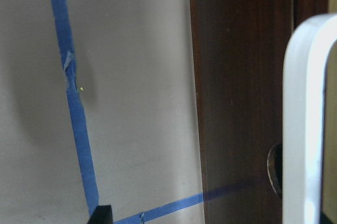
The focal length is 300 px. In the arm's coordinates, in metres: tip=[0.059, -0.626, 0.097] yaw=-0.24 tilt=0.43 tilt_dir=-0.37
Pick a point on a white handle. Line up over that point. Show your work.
White handle: pixel (307, 141)
Going straight down, the gripper lands at: (142, 153)
Offset right in the image ≈ 0.018 m
Offset up in the image ≈ 0.050 m
Image right, in the arm's axes = (cos(yaw), sin(yaw)) = (cos(-0.24), sin(-0.24)) = (0.971, -0.238)
Image up, in the arm's axes = (-sin(yaw), cos(yaw)) = (0.238, 0.971)
Move = offset right × image right + offset up × image up = 0.018 × (0.971, -0.238) + 0.050 × (0.238, 0.971) = (0.029, 0.044) m
Target = tip + move = (0.059, -0.626) + (0.029, 0.044) = (0.088, -0.582) m
Length of the move = √(0.029² + 0.044²) = 0.053 m
Lined up before moving (within 0.02 m)? 0.053 ≥ 0.02, so no
